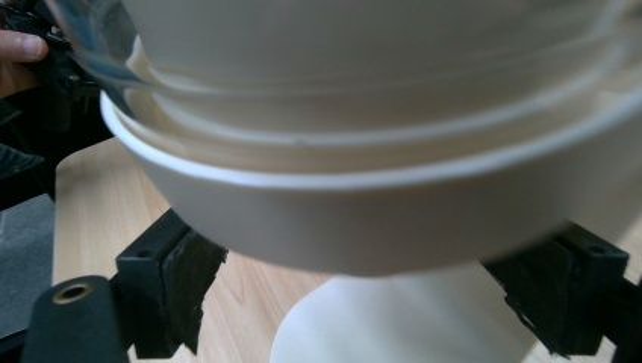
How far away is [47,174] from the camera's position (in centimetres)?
39.9

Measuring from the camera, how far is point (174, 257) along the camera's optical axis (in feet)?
0.221

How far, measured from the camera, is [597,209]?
24.6cm

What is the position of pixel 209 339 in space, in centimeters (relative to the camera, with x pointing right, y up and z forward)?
(-7.2, -10.3, 21.3)

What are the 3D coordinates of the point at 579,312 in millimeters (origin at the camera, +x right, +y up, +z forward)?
(51, -25, 64)

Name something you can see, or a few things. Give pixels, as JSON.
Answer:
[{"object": "lowest cup", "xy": [364, 227]}]

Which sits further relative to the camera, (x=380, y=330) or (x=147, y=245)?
(x=380, y=330)

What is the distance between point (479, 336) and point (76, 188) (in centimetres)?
40.1

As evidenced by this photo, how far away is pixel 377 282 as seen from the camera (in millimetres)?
212

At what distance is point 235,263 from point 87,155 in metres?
0.284

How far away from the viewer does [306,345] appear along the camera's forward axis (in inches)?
7.54

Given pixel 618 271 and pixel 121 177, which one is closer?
pixel 618 271

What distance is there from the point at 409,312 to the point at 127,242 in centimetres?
24.1

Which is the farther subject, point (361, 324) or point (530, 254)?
point (361, 324)

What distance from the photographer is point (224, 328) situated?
0.217 meters

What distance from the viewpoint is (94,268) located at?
0.270m

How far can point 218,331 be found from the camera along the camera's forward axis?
0.215 m

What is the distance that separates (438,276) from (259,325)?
11.9 centimetres
